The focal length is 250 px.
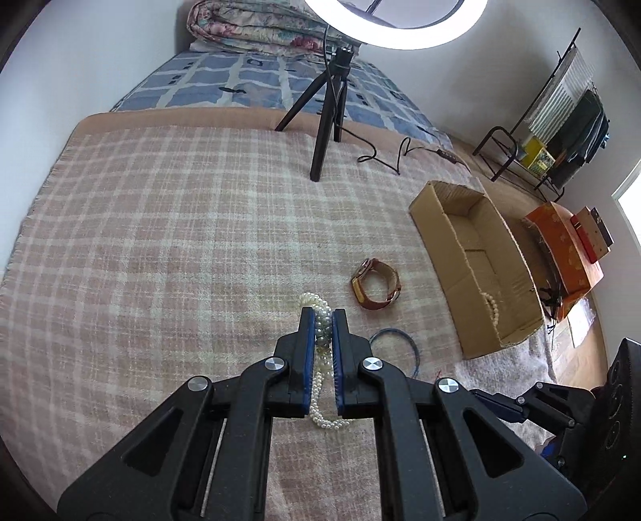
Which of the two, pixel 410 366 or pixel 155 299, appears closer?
pixel 155 299

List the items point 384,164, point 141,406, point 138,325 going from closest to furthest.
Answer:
point 141,406 → point 138,325 → point 384,164

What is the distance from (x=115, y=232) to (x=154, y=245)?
0.197 feet

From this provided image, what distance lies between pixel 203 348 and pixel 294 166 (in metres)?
0.281

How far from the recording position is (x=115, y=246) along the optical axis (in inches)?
8.10

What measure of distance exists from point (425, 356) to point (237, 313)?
0.212 m

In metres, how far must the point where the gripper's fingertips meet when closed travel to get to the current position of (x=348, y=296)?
0.140

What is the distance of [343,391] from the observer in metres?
0.072

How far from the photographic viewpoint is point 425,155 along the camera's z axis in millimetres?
526

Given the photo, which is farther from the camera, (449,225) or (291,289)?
(449,225)

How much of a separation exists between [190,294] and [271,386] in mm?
181

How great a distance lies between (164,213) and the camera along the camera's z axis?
0.249m

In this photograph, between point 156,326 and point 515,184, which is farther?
point 515,184

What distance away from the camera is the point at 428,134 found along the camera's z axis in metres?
0.667

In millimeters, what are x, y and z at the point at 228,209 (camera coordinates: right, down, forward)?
(-112, -52, 279)

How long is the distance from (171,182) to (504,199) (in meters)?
1.957

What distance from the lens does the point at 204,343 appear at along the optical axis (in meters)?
0.195

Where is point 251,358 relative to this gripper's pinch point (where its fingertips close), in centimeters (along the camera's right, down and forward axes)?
(-6.3, 6.0, 7.1)

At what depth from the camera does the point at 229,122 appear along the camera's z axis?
37.6 centimetres

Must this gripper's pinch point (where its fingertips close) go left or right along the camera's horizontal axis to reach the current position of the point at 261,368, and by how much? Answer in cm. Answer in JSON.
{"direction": "left", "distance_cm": 2.0}

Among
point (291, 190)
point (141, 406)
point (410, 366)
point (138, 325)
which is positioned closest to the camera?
point (141, 406)

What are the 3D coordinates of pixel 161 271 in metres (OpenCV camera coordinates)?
(-0.163, 0.019, 0.214)

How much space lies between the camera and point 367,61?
117.3 cm

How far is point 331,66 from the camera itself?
0.272m

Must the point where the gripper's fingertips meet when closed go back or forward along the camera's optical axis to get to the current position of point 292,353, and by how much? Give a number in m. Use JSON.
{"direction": "back", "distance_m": 0.041}

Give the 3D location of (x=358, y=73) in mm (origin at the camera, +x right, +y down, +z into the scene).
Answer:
(171, -826, 910)

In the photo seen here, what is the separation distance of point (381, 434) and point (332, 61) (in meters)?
0.382
